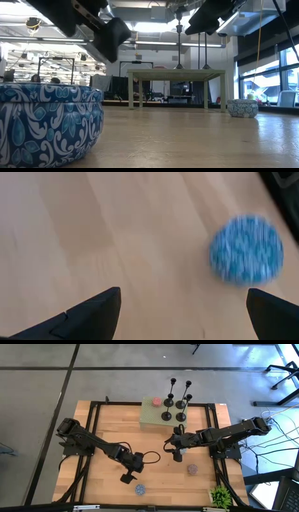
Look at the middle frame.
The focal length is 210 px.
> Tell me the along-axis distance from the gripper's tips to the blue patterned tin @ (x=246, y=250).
Roughly 6.9 centimeters.
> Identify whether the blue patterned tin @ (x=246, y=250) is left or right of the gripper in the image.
Confirmed: right.
